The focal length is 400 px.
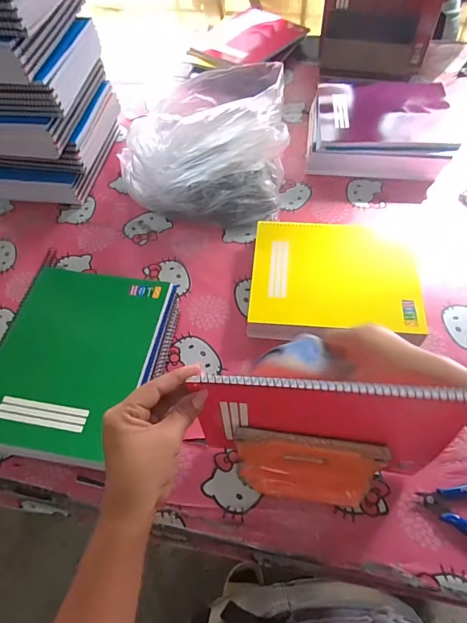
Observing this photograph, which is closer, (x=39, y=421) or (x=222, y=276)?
(x=39, y=421)

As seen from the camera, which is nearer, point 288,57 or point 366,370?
point 366,370

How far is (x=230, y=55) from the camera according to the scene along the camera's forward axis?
1.003 metres

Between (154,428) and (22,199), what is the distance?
68.0 centimetres

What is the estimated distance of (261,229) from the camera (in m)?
0.671

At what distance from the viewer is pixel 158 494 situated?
1.006 ft

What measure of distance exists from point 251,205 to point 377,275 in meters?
0.253

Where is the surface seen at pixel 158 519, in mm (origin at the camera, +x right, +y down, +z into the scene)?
(-88, 245, 473)

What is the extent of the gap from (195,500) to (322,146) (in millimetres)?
635

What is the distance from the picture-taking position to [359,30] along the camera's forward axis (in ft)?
3.074

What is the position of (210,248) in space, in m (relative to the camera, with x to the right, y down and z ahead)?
(-0.040, -0.111, 0.705)

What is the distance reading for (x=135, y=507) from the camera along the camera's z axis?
29.7 centimetres

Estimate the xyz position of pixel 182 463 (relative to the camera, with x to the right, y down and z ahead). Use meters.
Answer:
(-0.064, 0.192, 0.505)

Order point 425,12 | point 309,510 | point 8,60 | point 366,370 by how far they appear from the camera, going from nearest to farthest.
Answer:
point 366,370
point 309,510
point 8,60
point 425,12

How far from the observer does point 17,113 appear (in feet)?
2.103

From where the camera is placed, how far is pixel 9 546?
1226mm

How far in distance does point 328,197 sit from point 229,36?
68.7 cm

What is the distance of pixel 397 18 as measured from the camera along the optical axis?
0.884m

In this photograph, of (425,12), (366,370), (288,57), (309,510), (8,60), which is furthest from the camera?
(288,57)

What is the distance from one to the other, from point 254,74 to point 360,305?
499 millimetres

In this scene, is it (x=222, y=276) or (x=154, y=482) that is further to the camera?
(x=222, y=276)

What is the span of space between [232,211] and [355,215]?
0.227 meters

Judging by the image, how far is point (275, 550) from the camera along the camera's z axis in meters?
0.452
